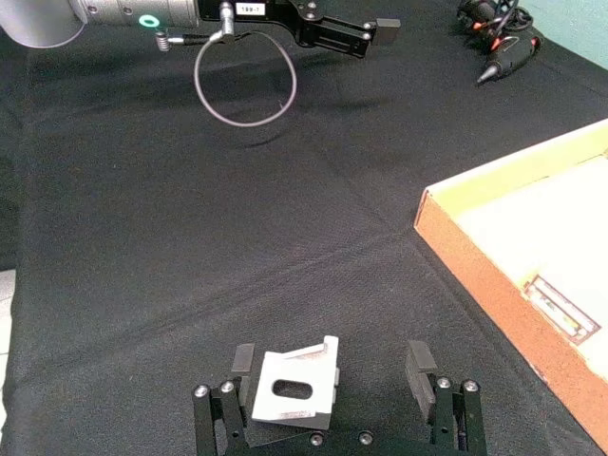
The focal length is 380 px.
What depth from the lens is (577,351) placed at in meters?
0.178

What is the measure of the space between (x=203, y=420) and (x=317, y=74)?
0.372 meters

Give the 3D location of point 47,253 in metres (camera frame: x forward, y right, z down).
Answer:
(0.261, -0.180, 0.017)

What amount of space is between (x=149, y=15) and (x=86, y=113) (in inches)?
5.86

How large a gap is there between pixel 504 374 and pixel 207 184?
0.243 metres

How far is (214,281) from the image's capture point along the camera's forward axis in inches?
9.73

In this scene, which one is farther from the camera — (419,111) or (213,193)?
(419,111)

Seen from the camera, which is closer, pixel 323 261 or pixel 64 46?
pixel 323 261

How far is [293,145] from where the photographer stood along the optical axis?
33.4 cm

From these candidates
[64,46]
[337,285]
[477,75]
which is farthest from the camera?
[64,46]

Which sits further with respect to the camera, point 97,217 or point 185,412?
point 97,217

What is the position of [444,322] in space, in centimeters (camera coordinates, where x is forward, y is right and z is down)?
(22.8, 8.6, 5.7)

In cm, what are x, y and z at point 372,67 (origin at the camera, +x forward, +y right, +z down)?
(41.9, 7.8, -18.1)

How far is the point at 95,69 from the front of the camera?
0.414 metres

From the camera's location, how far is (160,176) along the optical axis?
0.308m

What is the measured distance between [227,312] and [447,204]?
0.548 ft

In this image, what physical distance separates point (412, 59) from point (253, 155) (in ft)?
0.792

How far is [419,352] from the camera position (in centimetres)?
15.1

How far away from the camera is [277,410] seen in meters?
0.187

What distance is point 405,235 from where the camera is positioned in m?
0.271

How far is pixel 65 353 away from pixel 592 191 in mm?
393

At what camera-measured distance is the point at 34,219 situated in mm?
280

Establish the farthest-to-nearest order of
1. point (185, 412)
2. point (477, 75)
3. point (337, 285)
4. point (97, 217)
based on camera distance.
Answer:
1. point (477, 75)
2. point (97, 217)
3. point (337, 285)
4. point (185, 412)
